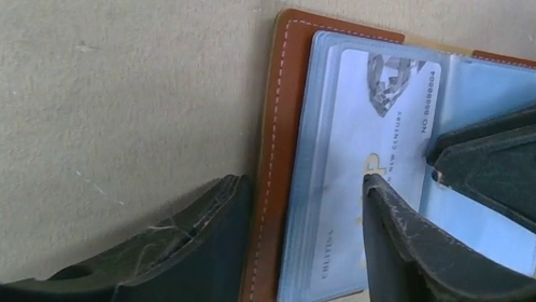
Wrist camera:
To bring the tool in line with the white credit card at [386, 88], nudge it right.
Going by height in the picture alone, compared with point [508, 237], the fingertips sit higher.
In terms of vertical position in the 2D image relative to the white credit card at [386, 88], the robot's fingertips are further down.
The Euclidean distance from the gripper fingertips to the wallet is 5.1 centimeters.
